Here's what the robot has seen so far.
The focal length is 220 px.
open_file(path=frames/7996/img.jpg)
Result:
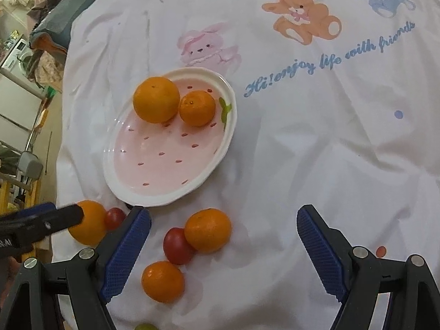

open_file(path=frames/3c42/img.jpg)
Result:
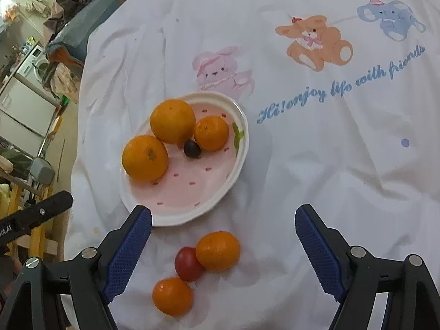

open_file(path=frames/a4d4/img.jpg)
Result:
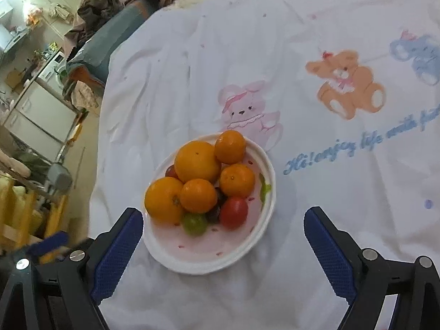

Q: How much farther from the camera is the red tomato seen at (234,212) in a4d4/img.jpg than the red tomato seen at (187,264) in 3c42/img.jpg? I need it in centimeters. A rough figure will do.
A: 4 cm
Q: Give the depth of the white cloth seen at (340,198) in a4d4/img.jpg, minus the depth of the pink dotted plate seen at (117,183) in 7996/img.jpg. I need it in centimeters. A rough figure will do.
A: -5 cm
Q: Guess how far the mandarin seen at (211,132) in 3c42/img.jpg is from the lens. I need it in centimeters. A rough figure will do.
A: 26 cm
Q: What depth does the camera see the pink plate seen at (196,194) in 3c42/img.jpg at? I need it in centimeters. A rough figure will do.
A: 26 cm
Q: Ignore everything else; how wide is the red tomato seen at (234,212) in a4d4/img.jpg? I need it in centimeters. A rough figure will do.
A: 3 cm
